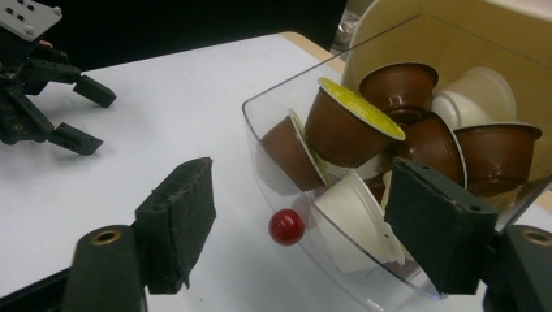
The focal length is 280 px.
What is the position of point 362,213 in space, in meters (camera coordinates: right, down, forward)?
(0.041, 0.027, 0.132)

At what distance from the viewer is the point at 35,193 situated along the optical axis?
257 mm

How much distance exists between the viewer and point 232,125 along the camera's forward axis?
0.36 m

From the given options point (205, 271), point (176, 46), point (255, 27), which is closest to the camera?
point (205, 271)

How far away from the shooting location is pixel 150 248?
67mm

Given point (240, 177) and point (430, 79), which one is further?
point (240, 177)

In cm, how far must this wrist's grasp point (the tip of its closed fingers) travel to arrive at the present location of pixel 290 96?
7.1

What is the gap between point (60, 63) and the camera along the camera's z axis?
0.31 meters

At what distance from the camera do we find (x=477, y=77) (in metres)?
0.18

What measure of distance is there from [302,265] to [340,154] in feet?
0.46

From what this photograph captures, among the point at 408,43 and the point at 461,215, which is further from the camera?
the point at 408,43

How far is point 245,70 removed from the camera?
0.45 meters

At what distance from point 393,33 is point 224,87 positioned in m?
0.27

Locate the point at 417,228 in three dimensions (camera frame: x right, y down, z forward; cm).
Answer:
(4.1, 2.1, 8.2)

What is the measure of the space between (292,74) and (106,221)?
338 mm

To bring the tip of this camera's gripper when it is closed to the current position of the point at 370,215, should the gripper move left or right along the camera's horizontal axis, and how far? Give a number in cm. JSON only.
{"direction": "right", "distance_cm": 3.5}

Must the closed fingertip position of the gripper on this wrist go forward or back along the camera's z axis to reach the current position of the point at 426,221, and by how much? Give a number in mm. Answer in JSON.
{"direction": "back", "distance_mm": 35}

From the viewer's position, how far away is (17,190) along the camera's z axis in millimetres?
256

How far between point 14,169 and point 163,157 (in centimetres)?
13.5

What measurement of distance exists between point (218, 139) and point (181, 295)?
17.6 cm

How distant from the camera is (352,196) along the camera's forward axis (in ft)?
0.45

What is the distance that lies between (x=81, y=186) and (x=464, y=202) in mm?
306

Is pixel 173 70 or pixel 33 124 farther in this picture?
pixel 173 70

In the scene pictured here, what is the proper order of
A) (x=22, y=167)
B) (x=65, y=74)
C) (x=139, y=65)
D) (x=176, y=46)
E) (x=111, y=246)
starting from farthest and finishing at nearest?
(x=176, y=46), (x=139, y=65), (x=65, y=74), (x=22, y=167), (x=111, y=246)

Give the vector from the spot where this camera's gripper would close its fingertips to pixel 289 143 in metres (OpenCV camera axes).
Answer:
(-0.001, -0.013, 0.039)

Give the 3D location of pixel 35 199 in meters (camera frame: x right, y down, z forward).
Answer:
(-0.216, 0.040, 0.253)

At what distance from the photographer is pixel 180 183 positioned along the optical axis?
0.08 m
